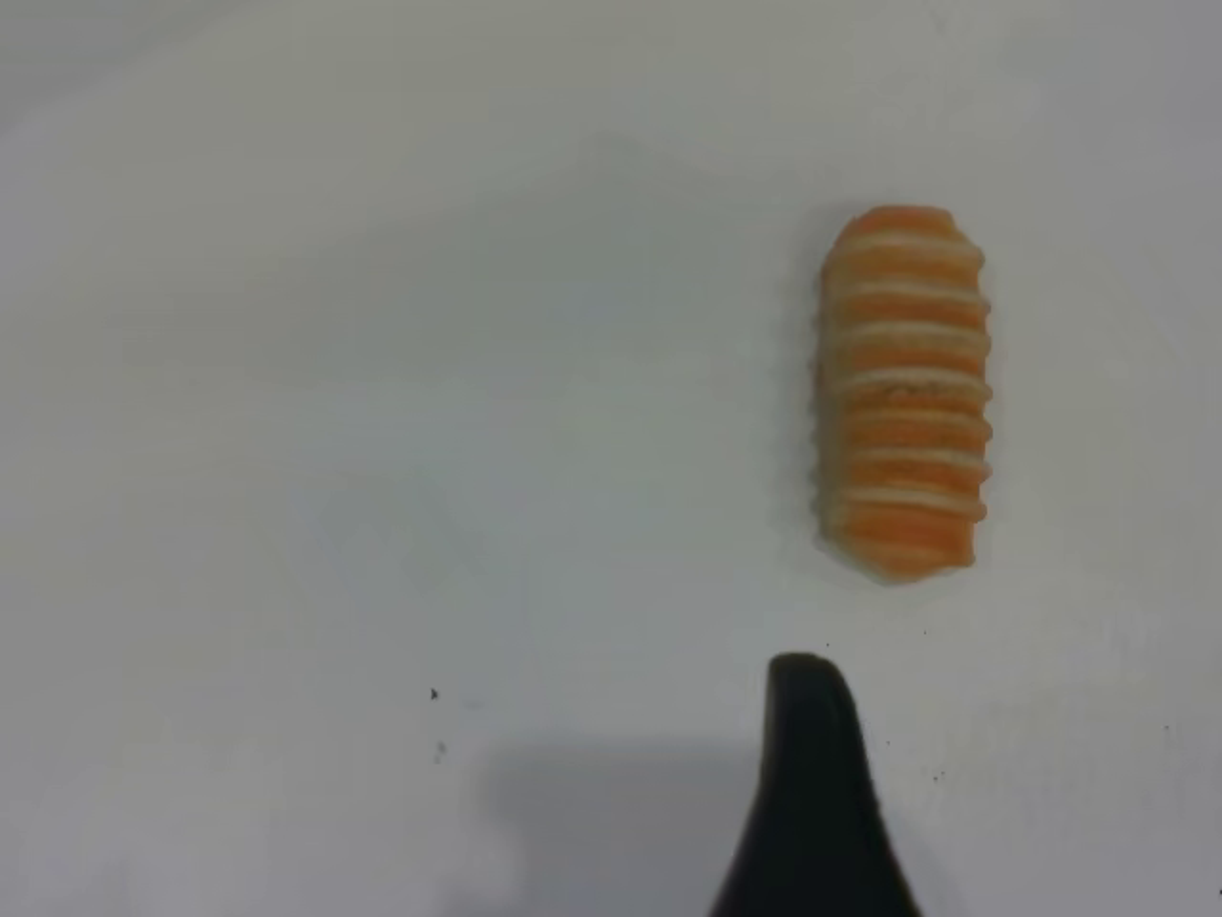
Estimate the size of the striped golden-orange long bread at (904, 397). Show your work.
Real size ≈ 15.0 cm
Edge pixels: (904, 207), (904, 579)
Size in pixels = 579 - 207 = 372 px
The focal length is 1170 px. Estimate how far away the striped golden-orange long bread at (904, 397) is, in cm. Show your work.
Distance = focal length * real size / size in pixels = 1170 * 15.0 / 372 = 47.2 cm
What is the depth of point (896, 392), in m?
0.436
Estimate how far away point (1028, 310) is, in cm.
48.3
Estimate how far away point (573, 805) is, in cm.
44.3
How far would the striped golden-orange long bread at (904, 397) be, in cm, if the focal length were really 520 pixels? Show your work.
Distance = focal length * real size / size in pixels = 520 * 15.0 / 372 = 21.0 cm
